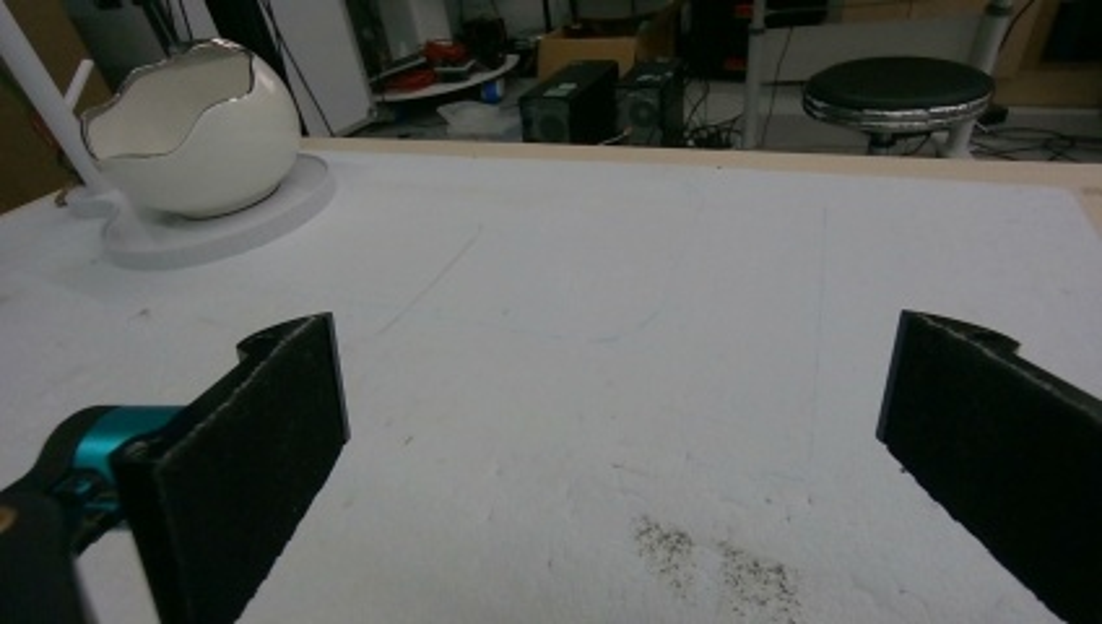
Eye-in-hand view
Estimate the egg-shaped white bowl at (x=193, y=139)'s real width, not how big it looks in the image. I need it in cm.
12.6 cm

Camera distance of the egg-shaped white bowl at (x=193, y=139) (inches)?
13.9 in

